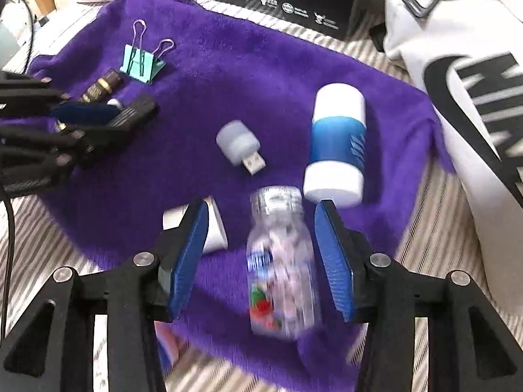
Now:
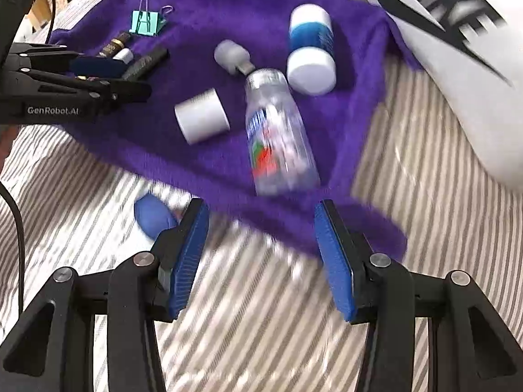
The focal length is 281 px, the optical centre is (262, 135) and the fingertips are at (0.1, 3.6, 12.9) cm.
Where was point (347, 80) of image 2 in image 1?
[373, 186]
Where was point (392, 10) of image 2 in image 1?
[441, 108]
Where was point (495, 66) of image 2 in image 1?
out of view
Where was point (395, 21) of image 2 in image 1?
[442, 122]
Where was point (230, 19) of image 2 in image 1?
[241, 73]
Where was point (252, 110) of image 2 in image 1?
[257, 239]
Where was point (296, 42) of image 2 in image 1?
[320, 142]
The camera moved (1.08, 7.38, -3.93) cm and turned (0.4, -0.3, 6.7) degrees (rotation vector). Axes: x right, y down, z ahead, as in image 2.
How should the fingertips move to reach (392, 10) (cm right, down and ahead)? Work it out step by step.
Match in image 1: (441, 108)
Lens distortion: too large to triangulate
Depth by eye: about 20.3 cm
Right of the camera: about 11.0 cm
Down from the camera: about -10.6 cm
From the fingertips = (right, down, depth) - fingertips = (11.0, -10.6, 20.3) - (0.1, 3.6, 12.9) = (10.9, -14.2, 7.4) cm
Between the fingers? no
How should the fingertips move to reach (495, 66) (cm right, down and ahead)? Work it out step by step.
Match in image 1: out of view, so can't triangulate
Depth by eye: about 12.7 cm
Right of the camera: about 14.7 cm
Down from the camera: about -4.4 cm
From the fingertips = (right, down, depth) - fingertips = (14.7, -4.4, 12.7) - (0.1, 3.6, 12.9) = (14.6, -8.0, -0.2) cm
Between the fingers? no
